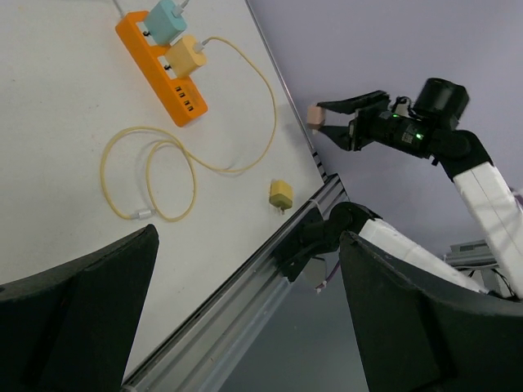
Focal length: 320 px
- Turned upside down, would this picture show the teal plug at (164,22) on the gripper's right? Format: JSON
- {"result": "yes"}
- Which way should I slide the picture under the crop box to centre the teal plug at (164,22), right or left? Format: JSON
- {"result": "right"}
